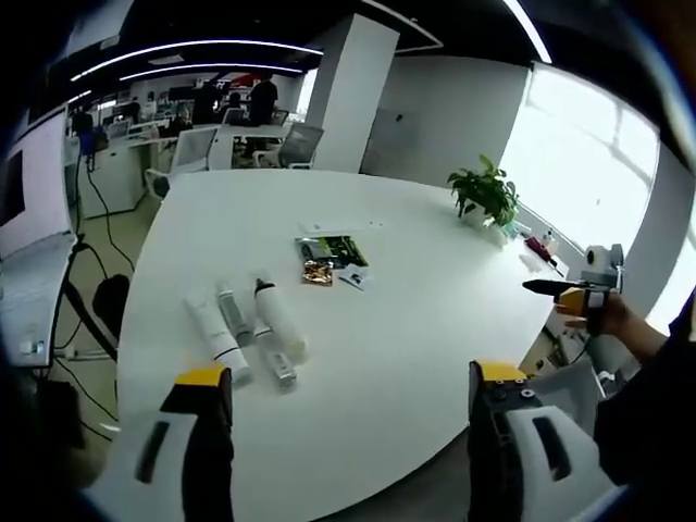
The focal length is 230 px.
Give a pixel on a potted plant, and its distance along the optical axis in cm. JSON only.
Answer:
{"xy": [484, 193], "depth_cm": 91.5}

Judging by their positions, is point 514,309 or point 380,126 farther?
point 380,126

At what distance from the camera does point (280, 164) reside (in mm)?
2106

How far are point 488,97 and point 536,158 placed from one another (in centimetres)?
96.0

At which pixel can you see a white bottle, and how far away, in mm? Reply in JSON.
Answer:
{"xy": [281, 320], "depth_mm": 323}

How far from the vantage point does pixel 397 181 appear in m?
1.370

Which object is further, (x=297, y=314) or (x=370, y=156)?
(x=370, y=156)

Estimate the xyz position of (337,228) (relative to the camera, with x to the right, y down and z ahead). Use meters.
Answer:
(-0.043, -0.094, 0.665)

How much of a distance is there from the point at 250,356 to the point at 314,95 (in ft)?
10.892

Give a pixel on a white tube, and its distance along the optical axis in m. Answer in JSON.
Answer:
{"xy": [216, 336], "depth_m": 0.273}

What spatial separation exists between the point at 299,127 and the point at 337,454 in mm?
2477

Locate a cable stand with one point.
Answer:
[103,305]

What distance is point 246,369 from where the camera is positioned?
0.855 ft

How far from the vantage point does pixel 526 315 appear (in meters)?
0.549

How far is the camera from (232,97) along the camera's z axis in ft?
9.359

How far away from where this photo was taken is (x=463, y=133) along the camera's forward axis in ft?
7.521

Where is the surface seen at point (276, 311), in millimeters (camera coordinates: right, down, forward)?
(-116, 77, 334)

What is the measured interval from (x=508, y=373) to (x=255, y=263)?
0.477m

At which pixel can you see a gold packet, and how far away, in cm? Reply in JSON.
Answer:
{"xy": [315, 272], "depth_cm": 47.9}

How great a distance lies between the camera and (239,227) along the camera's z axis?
0.551 meters

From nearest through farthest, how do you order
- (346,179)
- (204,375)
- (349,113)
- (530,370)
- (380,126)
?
(204,375) < (346,179) < (530,370) < (349,113) < (380,126)

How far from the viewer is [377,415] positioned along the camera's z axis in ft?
0.884

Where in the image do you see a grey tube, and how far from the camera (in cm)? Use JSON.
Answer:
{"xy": [235, 314], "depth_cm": 31.6}
